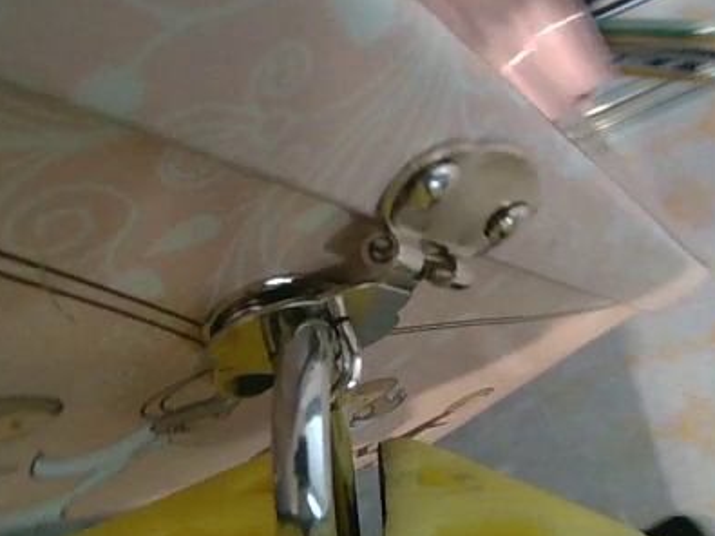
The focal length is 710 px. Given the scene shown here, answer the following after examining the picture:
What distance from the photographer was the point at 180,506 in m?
0.07

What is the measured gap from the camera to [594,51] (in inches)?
11.96

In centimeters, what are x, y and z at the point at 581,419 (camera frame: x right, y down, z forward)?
(15.0, 10.0, 48.5)

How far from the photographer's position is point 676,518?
19.3 cm

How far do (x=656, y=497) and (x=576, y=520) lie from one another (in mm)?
579

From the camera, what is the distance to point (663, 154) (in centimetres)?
75.4

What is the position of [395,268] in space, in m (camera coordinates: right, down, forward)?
(0.005, 0.000, 0.094)

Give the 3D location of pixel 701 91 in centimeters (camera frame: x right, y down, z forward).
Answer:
(36.4, -18.7, 73.8)

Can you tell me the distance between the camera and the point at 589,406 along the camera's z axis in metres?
0.51

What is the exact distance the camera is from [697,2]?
2.159 ft

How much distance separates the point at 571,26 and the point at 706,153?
50.9 cm

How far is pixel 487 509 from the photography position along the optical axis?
73mm

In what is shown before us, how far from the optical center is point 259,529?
0.225 ft

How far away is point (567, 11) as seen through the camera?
0.29m
